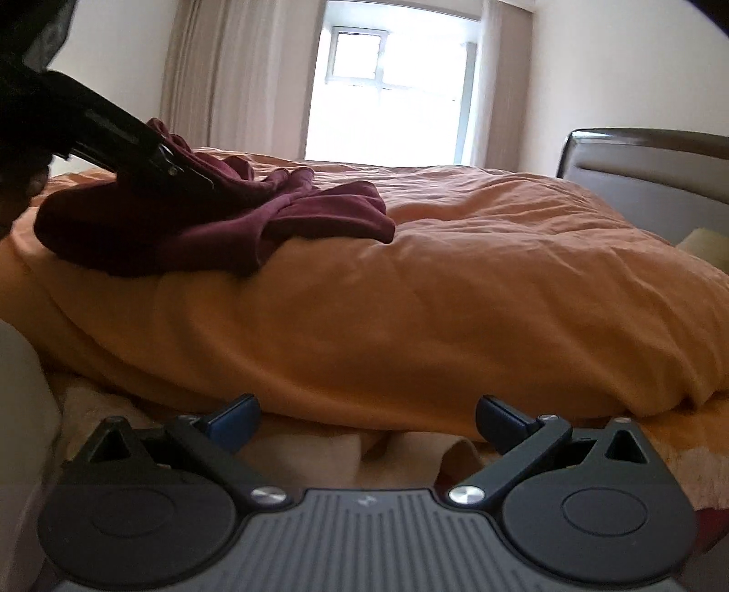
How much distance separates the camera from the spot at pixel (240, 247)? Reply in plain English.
The depth of the spot at pixel (240, 247) is 0.16 meters.
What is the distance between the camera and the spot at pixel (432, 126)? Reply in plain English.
Relative to the camera, the spot at pixel (432, 126) sits at a depth of 3.04 meters.
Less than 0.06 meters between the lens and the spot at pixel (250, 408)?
no
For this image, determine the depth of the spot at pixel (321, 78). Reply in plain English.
The spot at pixel (321, 78) lies at roughly 2.60 meters from the camera.
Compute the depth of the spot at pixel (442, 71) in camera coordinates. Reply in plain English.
In this image, the depth of the spot at pixel (442, 71) is roughly 2.77 meters.
